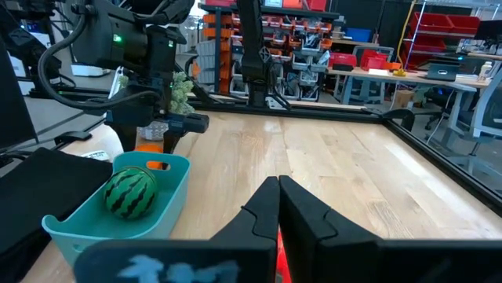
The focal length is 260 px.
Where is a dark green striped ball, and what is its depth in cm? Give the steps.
Position in the image: (131, 192)
Endpoints: (110, 180), (152, 203)
Span in pixels = sqrt((152 - 110)^2 + (203 - 180)^2) = 48 px
Real span: about 5.3 cm
Depth = focal length * real span / span in pixels = 260 * 5.3 / 48 = 28.7 cm
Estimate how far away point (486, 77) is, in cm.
218.0
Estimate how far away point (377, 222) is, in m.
0.337
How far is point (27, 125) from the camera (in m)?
2.043
